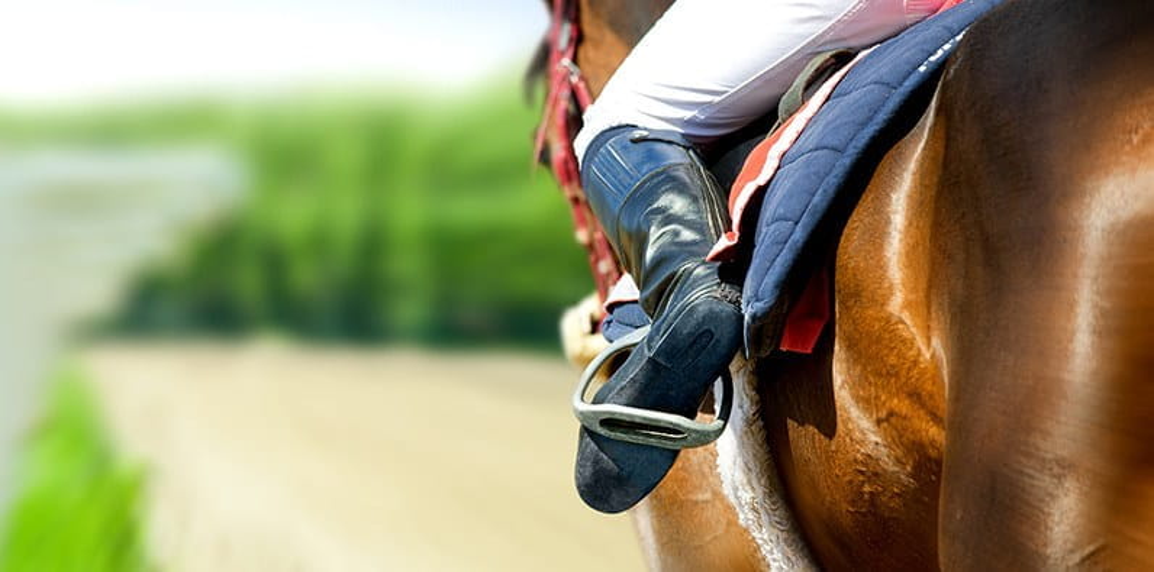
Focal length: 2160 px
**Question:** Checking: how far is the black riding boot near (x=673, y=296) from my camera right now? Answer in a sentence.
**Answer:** It's 197 cm away.

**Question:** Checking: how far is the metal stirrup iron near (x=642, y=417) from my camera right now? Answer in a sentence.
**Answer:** It's 193 cm away.

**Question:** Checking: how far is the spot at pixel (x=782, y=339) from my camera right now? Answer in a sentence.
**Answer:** It's 193 cm away.

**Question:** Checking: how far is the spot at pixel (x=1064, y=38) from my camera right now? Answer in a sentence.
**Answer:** It's 166 cm away.

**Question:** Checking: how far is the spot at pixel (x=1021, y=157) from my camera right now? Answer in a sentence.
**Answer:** It's 167 cm away.

